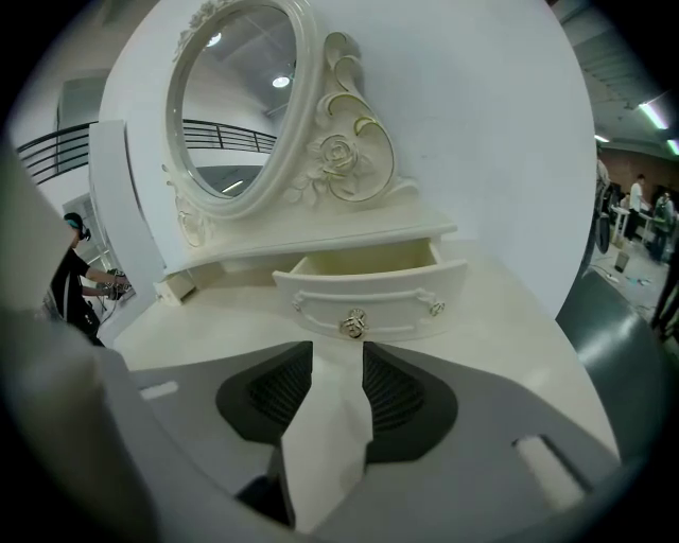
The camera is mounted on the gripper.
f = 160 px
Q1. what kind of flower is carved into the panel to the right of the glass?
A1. a rose with leaves

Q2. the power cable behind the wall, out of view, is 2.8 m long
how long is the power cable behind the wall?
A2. 2.8 m

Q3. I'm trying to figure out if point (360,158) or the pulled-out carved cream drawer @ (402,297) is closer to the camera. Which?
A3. The pulled-out carved cream drawer @ (402,297)

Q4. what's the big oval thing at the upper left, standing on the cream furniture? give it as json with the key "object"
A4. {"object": "mirror"}

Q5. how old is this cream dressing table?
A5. can't tell from the photo

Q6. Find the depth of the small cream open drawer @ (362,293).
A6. 4.9 inches

